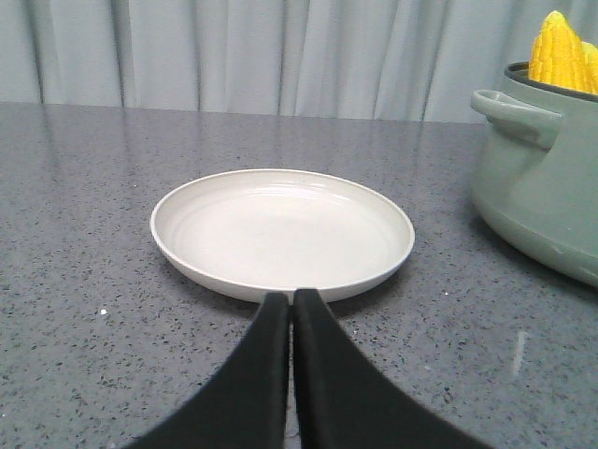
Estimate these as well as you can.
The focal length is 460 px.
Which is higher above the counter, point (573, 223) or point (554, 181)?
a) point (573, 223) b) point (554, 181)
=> b
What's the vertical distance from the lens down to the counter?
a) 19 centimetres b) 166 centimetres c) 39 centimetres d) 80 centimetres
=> a
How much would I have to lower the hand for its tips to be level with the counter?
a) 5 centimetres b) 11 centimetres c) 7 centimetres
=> b
